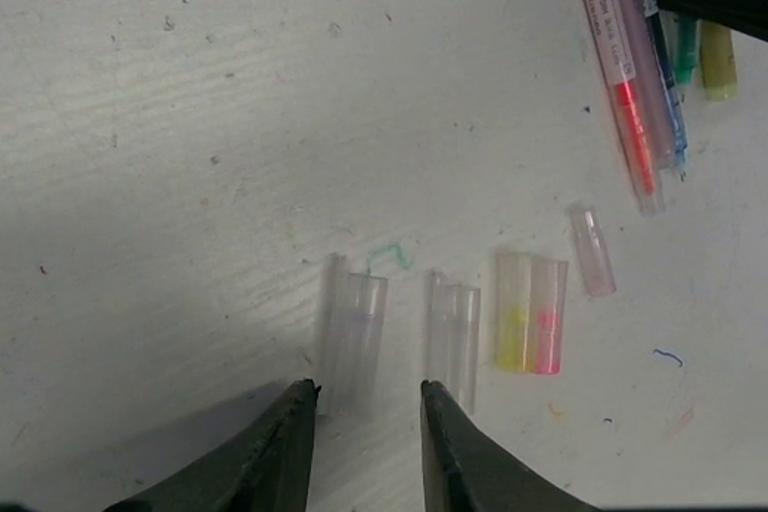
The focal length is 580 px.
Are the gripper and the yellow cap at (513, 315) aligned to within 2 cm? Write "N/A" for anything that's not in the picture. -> no
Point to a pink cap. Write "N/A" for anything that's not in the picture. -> (549, 317)
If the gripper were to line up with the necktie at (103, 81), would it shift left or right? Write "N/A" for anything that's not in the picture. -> N/A
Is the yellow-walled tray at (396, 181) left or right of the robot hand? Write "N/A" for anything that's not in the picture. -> N/A
